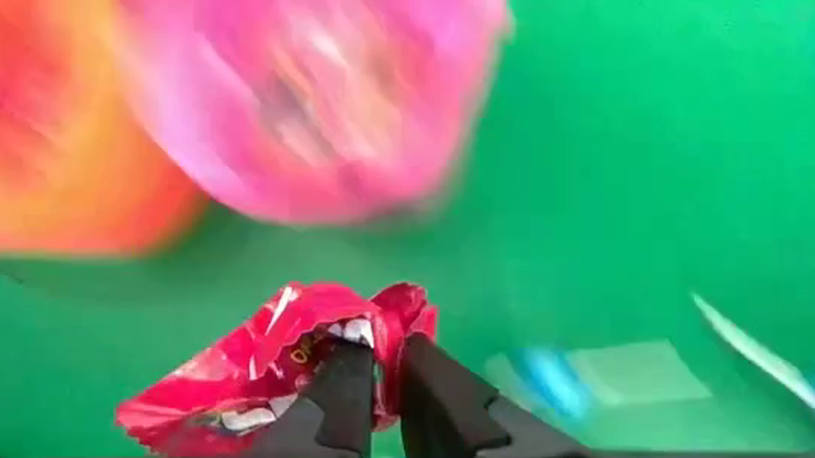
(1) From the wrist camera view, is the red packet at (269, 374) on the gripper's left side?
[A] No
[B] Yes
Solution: [B]
